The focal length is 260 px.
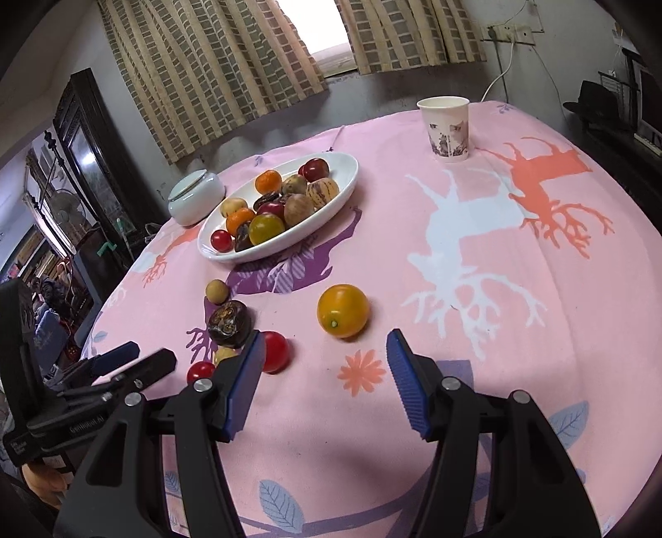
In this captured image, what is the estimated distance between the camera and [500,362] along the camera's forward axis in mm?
126

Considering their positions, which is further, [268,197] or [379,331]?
[268,197]

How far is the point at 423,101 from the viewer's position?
27.9cm

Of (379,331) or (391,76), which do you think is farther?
(391,76)

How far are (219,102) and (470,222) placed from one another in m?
1.10

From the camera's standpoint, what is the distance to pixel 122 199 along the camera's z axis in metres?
1.14

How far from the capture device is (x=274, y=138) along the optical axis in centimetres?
103.7

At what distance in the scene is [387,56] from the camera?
63.1cm

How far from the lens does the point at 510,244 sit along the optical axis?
174 millimetres

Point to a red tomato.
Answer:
[275,352]

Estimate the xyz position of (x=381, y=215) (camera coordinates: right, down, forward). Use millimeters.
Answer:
(59, -60, 271)

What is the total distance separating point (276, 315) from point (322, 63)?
102.7 centimetres

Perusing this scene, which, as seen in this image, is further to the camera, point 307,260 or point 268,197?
point 268,197

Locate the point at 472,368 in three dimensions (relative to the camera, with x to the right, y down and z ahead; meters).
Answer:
(0.090, 0.061, 0.133)

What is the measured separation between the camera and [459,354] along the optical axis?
14.3 centimetres

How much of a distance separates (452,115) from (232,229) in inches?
12.62

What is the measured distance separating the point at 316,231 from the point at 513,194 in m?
0.23

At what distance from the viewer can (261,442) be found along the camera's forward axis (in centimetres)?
14.5

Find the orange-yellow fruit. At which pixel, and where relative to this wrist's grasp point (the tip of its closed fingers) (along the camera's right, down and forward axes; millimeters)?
[342, 311], offset (8, -10, 37)
